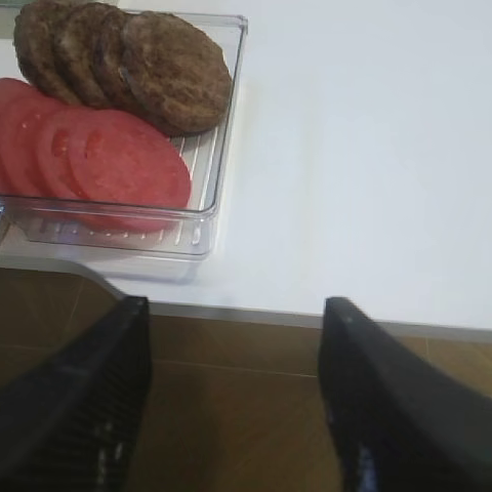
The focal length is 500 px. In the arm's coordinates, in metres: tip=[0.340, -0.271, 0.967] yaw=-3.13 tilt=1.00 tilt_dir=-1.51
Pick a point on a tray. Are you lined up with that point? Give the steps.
Tray: pixel (46, 219)
Going straight down, the gripper lands at: (254, 461)
Offset right in the image ~ -0.121 m
Offset up in the image ~ 0.126 m
Image right, in the arm's axes = (cos(yaw), sin(yaw)) = (cos(-3.13), sin(-3.13)) = (-1.000, -0.012)
Image up, in the arm's axes = (-sin(yaw), cos(yaw)) = (0.012, -1.000)
Move = offset right * image right + offset up * image up = -0.121 * (-1.000, -0.012) + 0.126 * (0.012, -1.000) = (0.123, -0.125) m
New position = tip + move = (0.340, -0.271) + (0.123, -0.125) = (0.463, -0.396) m
Distance to move = sqrt(0.123**2 + (-0.125)**2) = 0.175 m
Lined up (within 0.02 m)? 0.175 >= 0.02, so no
